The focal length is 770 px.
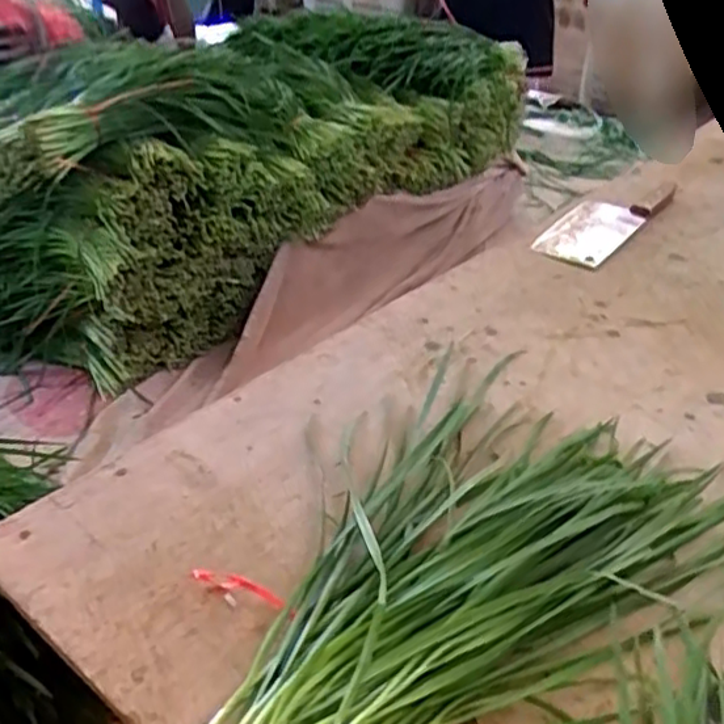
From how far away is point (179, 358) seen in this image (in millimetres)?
1330

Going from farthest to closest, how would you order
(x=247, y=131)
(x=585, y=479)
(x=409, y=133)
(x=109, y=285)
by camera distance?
(x=409, y=133) → (x=247, y=131) → (x=109, y=285) → (x=585, y=479)

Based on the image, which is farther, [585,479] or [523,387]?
[523,387]

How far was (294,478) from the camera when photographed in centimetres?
56.6

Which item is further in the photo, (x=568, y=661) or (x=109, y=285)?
(x=109, y=285)

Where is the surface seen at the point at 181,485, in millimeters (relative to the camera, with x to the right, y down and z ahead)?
(-130, 90, 558)

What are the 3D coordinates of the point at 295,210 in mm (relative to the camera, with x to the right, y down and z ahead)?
(-111, -255, 1298)

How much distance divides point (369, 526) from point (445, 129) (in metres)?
1.148

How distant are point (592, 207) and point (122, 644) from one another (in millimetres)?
782

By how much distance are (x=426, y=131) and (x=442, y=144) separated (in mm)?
49

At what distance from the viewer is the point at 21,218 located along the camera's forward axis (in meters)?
1.249

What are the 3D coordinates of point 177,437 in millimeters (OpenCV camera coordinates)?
(-143, 59, 601)

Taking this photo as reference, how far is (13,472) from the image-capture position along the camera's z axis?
817 millimetres

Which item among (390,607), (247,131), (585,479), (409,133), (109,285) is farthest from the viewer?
(409,133)

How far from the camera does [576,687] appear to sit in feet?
1.435

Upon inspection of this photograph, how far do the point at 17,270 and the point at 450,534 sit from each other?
1018 mm

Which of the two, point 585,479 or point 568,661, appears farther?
point 585,479

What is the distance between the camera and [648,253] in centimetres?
90.5

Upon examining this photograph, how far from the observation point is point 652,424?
640mm

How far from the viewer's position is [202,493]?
0.553 meters

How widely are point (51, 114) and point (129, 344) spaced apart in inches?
14.73

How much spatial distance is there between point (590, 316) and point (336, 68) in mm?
936

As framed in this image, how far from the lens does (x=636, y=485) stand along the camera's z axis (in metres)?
0.570
